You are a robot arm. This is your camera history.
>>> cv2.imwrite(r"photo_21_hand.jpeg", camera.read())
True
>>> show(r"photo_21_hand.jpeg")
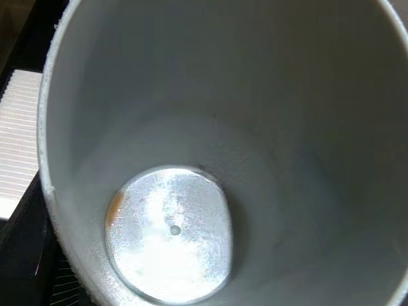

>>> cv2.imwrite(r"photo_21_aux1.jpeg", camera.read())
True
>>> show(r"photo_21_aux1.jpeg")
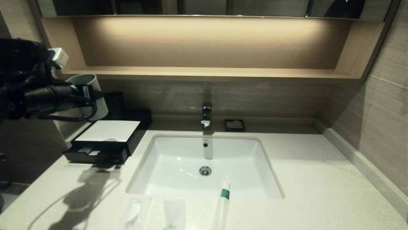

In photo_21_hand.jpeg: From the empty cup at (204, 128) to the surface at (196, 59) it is 3.2 cm.
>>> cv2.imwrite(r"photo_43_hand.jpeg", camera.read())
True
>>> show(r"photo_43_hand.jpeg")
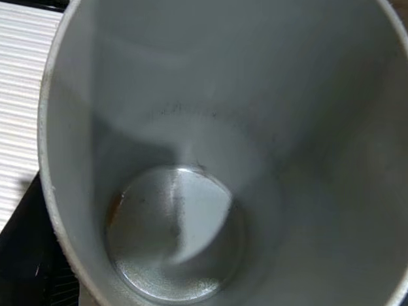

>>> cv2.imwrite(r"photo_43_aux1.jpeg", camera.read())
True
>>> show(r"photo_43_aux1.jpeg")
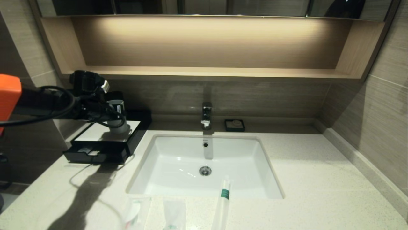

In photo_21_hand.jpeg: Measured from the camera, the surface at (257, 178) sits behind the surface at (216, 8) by 3.9 cm.
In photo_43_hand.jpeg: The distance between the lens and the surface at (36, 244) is 8.4 cm.
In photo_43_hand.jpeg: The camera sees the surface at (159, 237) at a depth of 16.0 cm.
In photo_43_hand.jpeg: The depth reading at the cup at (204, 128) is 15.1 cm.
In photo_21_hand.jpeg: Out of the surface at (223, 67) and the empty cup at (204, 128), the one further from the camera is the empty cup at (204, 128).
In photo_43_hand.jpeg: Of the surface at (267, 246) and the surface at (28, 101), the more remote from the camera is the surface at (28, 101).
